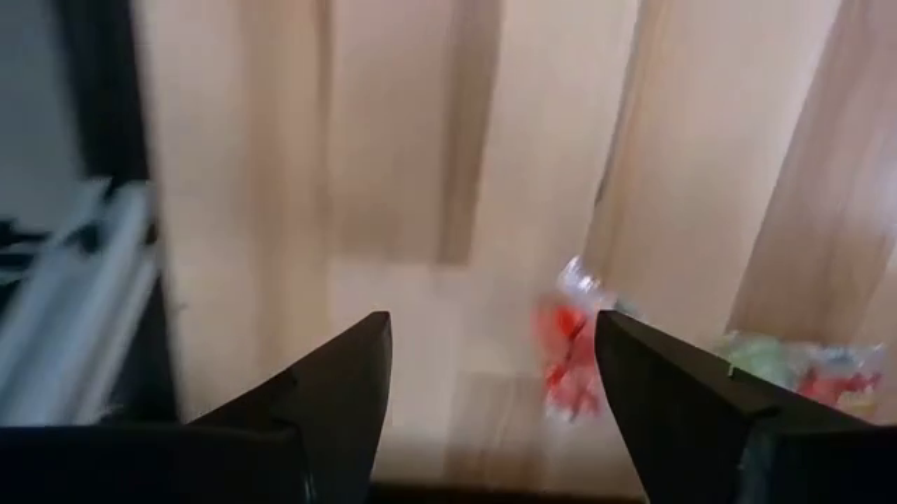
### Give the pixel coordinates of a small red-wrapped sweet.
(569, 343)

